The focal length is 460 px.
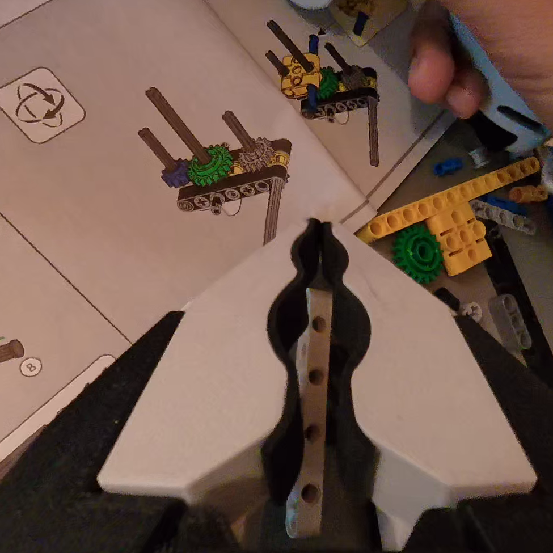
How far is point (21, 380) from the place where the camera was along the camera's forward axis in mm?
115

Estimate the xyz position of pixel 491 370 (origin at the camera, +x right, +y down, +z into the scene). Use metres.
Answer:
(0.040, 0.017, 0.079)

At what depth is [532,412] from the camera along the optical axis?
71 mm

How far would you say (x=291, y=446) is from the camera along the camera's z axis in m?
0.072

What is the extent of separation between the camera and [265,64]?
0.519 ft

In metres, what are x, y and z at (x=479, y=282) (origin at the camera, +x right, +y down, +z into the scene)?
(0.085, 0.002, 0.178)

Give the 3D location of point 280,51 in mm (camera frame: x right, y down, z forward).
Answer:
(3, -79, 161)

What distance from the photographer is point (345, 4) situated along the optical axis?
0.177 metres

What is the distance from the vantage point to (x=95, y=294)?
0.125 meters

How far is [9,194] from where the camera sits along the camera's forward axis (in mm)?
122

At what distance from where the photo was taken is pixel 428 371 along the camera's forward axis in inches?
3.16

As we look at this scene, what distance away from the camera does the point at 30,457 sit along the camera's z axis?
0.073 metres
